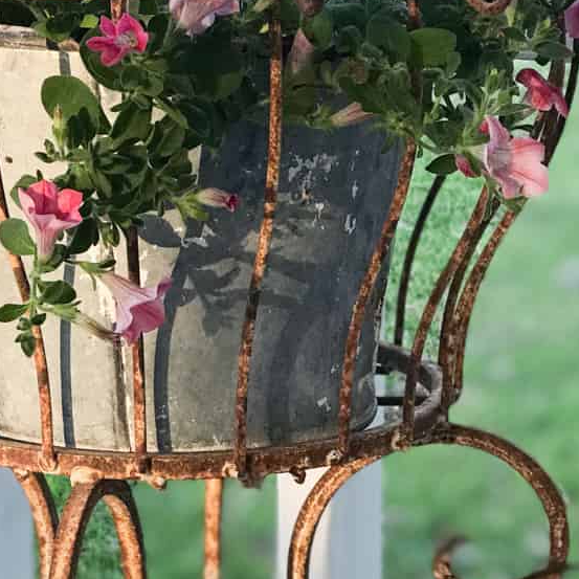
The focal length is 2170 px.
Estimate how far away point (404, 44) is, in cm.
109.3
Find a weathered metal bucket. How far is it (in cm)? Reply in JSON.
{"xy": [191, 257], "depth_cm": 113.7}
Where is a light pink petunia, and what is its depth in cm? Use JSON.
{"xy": [513, 161], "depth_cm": 112.4}
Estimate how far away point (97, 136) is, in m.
1.098
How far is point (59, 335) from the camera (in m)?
1.165
